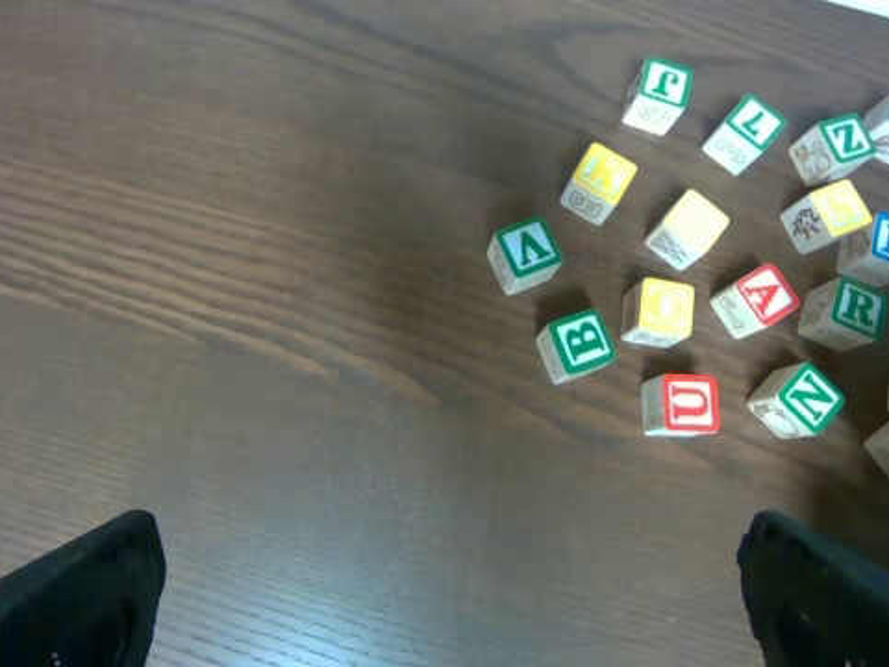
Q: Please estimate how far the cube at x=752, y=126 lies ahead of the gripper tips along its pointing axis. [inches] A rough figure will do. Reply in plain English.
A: Only counting the approach direction, the cube at x=752, y=126 is forward of the fingertip plane by 12 inches.
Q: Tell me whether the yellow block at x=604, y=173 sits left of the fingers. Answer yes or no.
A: No.
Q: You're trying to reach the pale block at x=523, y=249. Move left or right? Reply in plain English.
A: To line up with the pale block at x=523, y=249, the gripper must shift right.
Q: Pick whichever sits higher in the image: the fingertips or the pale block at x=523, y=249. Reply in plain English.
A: The pale block at x=523, y=249 is higher in the image.
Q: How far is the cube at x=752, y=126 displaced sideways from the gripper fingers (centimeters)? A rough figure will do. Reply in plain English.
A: To line the gripper up with the cube at x=752, y=126, it needs to move 19 centimeters to the right.
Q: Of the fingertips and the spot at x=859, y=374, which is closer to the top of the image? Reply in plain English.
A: The spot at x=859, y=374 is closer to the top edge than the fingertips.
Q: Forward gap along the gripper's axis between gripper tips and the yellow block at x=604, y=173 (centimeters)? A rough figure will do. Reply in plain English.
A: The forward distance from the fingertips along the tool axis to the yellow block at x=604, y=173 is 28 centimeters.
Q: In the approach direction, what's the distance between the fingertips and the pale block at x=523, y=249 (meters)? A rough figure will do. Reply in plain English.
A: The remaining forward travel before the fingers are even with the pale block at x=523, y=249 is 0.25 meters.
